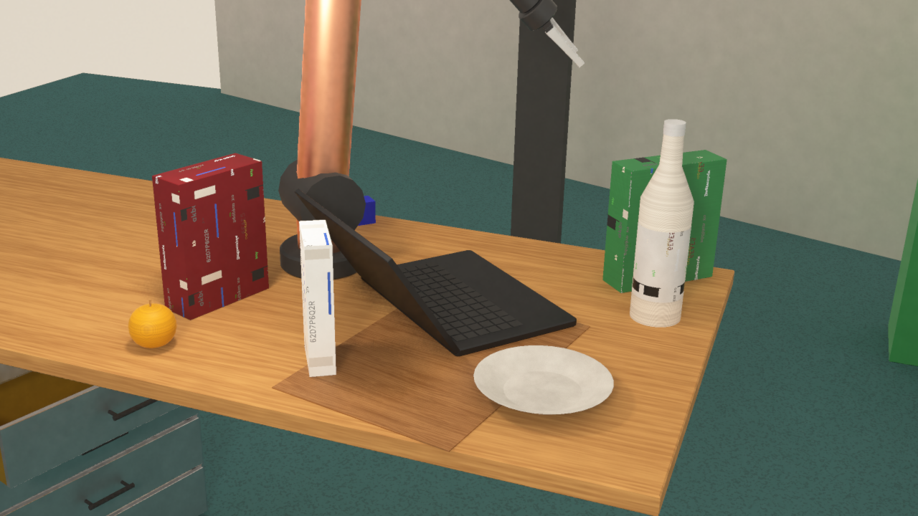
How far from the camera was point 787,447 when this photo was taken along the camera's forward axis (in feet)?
9.653

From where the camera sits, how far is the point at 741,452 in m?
2.914

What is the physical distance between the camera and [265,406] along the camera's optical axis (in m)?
1.288

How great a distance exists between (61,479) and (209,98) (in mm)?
4630

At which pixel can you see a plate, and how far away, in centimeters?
[543,380], 135.2 centimeters

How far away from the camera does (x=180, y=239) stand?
1459mm

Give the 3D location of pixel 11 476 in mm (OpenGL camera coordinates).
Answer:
(-850, -416, -1954)

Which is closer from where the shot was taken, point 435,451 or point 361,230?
point 435,451

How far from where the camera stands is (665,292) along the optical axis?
58.85 inches

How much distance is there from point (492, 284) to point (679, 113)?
3298 mm

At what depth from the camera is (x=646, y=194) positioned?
146.7 cm

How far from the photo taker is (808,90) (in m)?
4.293

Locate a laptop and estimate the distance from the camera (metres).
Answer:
(450, 292), 1.583 metres

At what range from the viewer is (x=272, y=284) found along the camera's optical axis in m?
1.628

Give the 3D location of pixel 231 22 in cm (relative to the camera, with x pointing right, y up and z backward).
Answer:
(-142.2, 147.1, -642.1)

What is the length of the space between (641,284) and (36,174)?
1303 mm

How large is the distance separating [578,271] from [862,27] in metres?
2.921

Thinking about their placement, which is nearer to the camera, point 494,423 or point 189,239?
point 494,423
